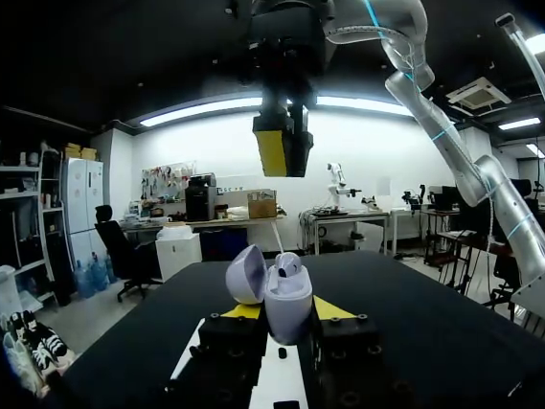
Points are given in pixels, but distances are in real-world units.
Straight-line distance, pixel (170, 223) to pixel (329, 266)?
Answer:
~2.30 meters
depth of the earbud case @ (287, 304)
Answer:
~0.09 meters
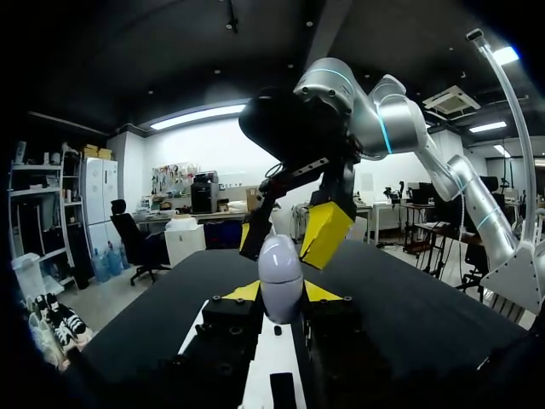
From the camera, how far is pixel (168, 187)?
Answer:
~2.92 meters
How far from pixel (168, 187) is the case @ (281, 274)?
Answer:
~3.64 meters
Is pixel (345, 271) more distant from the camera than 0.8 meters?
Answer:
no
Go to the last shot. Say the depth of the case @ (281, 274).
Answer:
~0.09 meters
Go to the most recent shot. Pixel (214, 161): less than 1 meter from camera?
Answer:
no
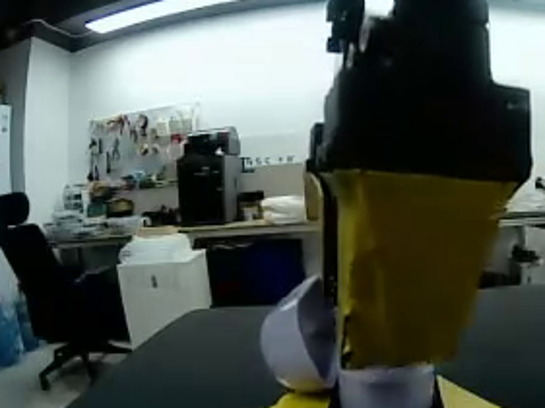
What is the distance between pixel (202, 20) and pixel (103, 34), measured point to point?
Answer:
~1.06 meters
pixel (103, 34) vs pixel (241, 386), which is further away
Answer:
pixel (103, 34)
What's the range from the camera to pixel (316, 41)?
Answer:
~3.07 meters
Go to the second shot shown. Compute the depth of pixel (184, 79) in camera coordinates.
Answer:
~2.09 meters
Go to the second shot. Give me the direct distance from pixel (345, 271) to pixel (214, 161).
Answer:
~3.07 meters
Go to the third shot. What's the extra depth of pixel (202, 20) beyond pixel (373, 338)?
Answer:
~3.25 meters
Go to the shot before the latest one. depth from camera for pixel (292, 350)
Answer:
~0.19 meters
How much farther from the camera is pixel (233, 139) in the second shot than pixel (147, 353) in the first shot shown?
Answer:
2.74 meters
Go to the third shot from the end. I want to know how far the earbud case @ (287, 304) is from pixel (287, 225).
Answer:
~3.00 meters
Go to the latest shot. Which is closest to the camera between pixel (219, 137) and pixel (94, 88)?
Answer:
pixel (219, 137)
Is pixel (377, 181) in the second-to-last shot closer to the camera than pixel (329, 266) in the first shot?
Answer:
no
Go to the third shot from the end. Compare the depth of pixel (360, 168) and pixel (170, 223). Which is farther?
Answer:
pixel (360, 168)
